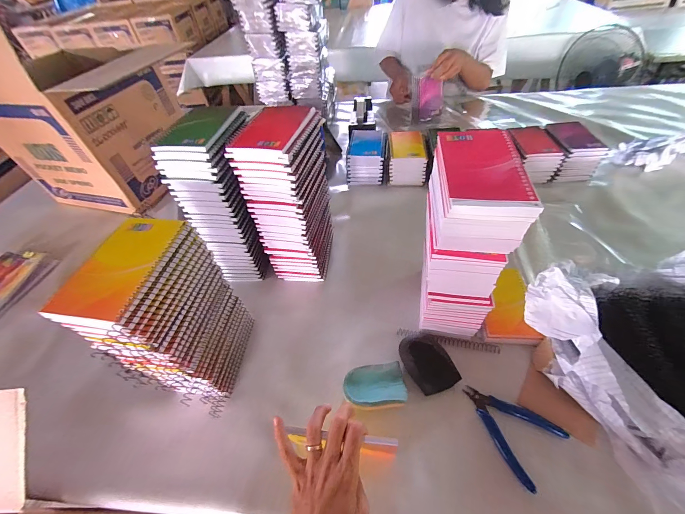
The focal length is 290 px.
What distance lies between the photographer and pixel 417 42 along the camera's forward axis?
946mm

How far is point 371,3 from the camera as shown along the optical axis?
1926 mm

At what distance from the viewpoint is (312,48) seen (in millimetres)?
762

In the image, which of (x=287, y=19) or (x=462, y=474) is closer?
(x=462, y=474)

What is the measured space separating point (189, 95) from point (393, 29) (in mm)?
1331

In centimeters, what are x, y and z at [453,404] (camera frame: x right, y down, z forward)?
(15.5, 20.6, 41.0)

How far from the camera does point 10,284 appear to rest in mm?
581

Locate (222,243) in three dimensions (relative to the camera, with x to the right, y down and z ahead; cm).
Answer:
(-20.4, -2.3, 49.8)

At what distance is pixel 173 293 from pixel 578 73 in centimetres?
183.3

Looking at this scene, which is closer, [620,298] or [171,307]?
[171,307]

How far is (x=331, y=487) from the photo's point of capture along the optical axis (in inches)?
11.50

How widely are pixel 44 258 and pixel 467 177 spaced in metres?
0.805

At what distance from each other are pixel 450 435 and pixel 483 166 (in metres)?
0.337

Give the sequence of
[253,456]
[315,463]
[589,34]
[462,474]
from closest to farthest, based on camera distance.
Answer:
[315,463] < [462,474] < [253,456] < [589,34]

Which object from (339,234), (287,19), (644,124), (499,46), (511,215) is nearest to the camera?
(511,215)

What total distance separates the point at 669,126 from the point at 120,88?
1.309 meters

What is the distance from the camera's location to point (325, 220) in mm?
574

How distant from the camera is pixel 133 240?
12.98 inches

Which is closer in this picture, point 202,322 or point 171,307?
point 171,307

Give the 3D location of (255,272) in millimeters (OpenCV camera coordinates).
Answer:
(-169, 31, 568)

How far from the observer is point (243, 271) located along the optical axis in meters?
0.551

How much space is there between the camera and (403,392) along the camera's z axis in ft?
1.365

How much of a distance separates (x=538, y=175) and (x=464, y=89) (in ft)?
1.677
